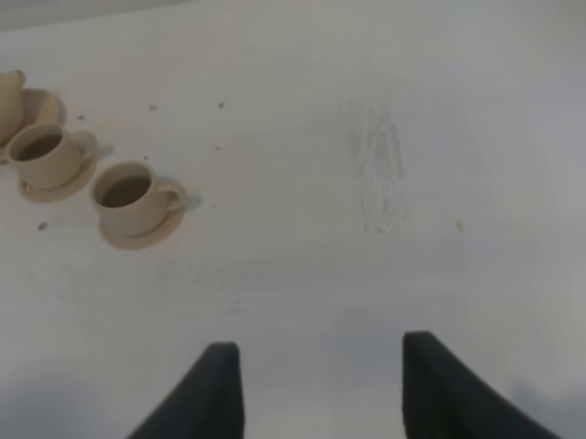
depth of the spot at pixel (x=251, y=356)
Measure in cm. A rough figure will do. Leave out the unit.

38

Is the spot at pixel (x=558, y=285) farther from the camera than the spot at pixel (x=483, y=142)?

Nope.

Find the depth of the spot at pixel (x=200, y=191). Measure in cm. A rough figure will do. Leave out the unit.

48

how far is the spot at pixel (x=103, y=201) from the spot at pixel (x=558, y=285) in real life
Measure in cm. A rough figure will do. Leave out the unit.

34

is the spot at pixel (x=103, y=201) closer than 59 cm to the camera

Yep.

